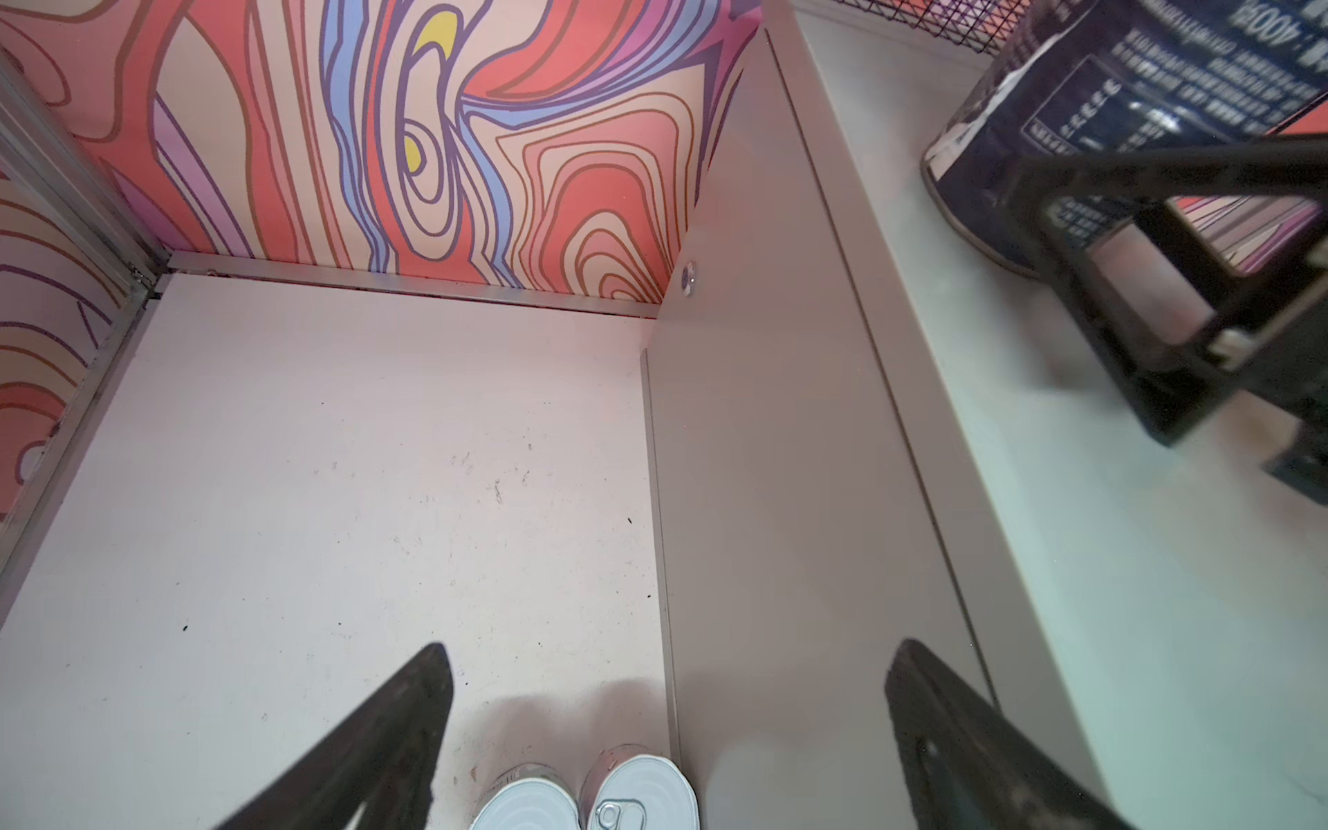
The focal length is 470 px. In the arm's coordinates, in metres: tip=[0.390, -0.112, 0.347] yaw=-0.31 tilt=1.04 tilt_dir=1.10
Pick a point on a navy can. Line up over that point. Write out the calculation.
Navy can: at (1109, 76)
Going straight down, the gripper lands at: (549, 707)
Offset right in the image ≈ 0.107 m
Offset up in the image ≈ 0.133 m
Image right, in the arm's axes = (cos(yaw), sin(yaw)) = (cos(-0.31), sin(-0.31)) = (0.952, -0.305)
Image up, in the arm's axes = (-sin(yaw), cos(yaw)) = (0.305, 0.952)
Move = offset right · image right + offset up · image up = 0.107 · (0.952, -0.305) + 0.133 · (0.305, 0.952) = (0.142, 0.094) m
Goal = tip + move = (0.390, -0.112) + (0.142, 0.094) = (0.532, -0.018) m
Length of the move = √(0.142² + 0.094²) = 0.170 m
Lined up to begin with (within 0.02 m)? 0.170 ≥ 0.02, so no
